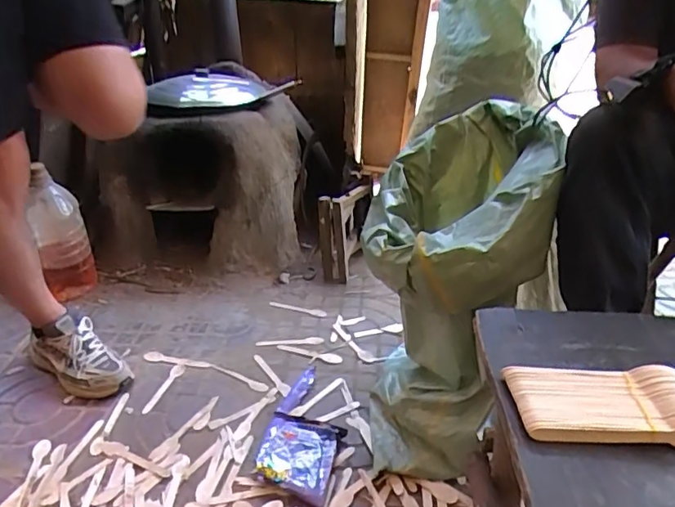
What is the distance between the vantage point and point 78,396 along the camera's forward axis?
1.17 meters

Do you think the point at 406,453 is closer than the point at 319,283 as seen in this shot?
Yes

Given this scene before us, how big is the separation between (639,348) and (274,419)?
683 mm

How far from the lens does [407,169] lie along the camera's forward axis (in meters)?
0.98

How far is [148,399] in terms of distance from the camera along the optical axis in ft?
3.73

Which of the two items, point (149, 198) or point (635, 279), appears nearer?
point (635, 279)

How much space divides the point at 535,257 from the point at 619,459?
372 mm

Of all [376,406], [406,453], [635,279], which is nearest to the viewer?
[635,279]

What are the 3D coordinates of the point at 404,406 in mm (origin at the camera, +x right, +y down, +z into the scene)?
(119, 270, 961)

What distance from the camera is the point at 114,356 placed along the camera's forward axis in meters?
1.21

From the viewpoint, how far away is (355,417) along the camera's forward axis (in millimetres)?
1069

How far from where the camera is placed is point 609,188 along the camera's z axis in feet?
2.49

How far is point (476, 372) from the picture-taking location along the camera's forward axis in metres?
0.90

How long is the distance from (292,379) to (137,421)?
0.32m

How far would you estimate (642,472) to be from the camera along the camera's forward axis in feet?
1.43

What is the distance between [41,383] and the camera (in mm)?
1221

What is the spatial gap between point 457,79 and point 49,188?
118.2 centimetres

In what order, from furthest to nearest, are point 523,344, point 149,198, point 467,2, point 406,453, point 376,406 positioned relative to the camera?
point 149,198
point 467,2
point 376,406
point 406,453
point 523,344

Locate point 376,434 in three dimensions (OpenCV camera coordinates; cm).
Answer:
(7.2, 33.7, 101.6)

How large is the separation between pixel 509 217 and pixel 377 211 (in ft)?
0.84

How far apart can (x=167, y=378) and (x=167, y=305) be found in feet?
1.04

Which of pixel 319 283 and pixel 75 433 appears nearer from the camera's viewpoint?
pixel 75 433

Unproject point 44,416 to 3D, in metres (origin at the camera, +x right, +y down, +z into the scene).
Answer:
(-0.612, 0.340, 1.140)
